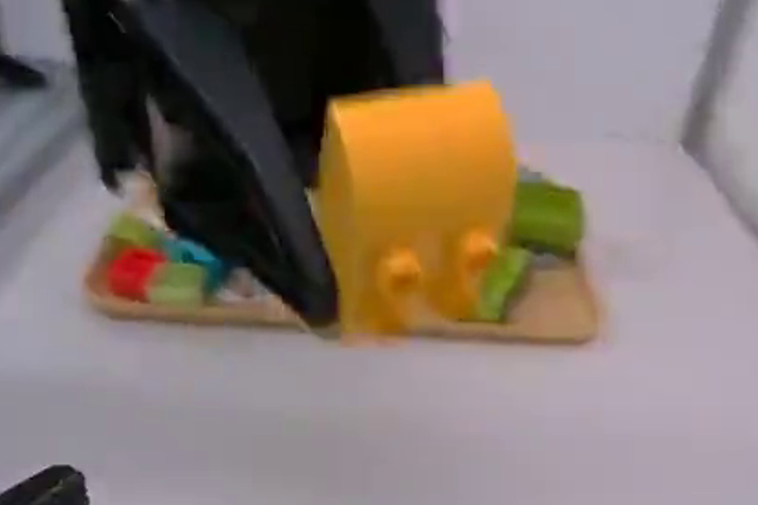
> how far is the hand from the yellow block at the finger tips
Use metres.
0.059 m.
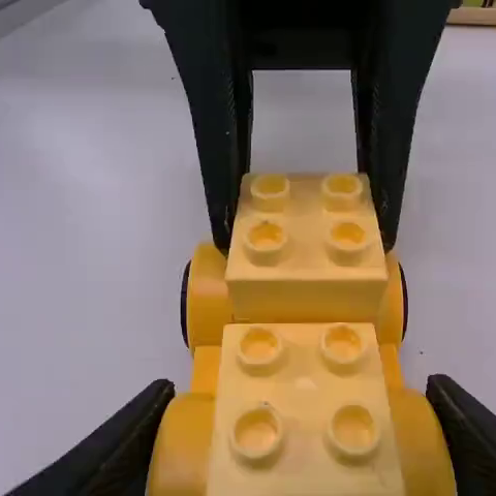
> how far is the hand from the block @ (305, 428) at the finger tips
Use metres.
0.025 m.
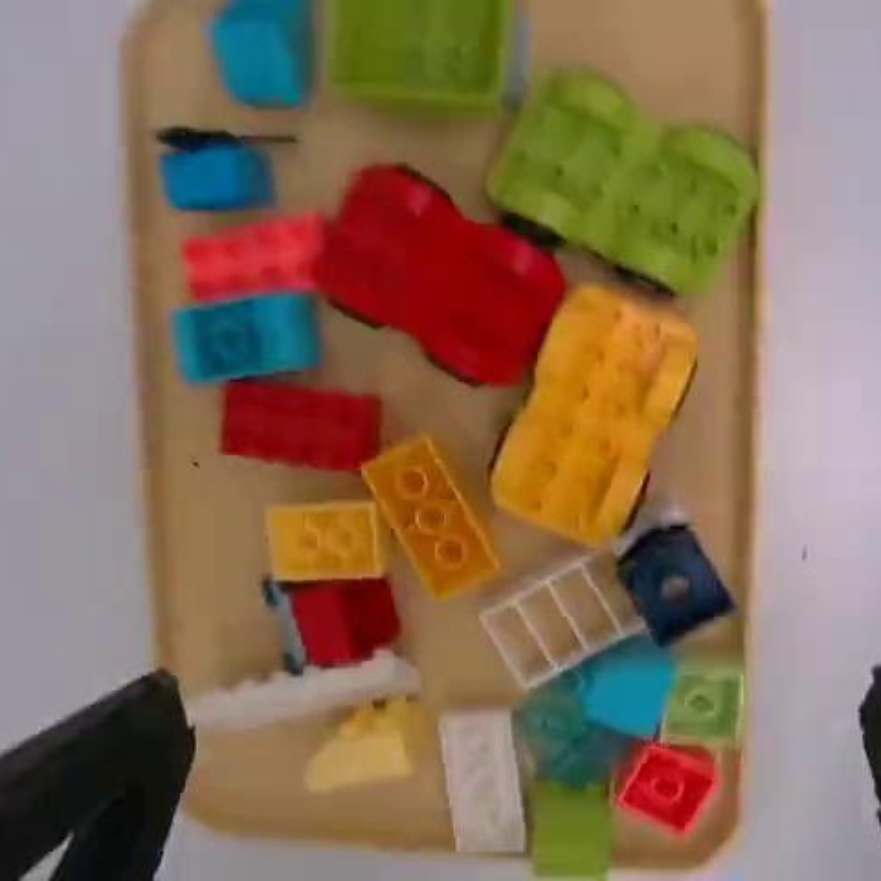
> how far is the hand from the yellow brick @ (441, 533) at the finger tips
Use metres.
0.208 m.
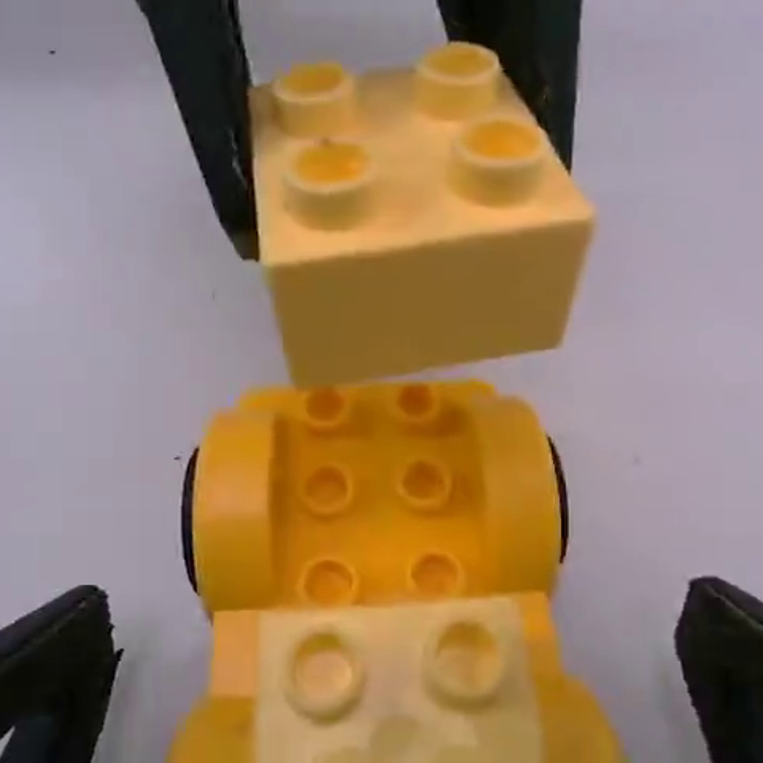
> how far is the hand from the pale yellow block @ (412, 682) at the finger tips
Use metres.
0.025 m.
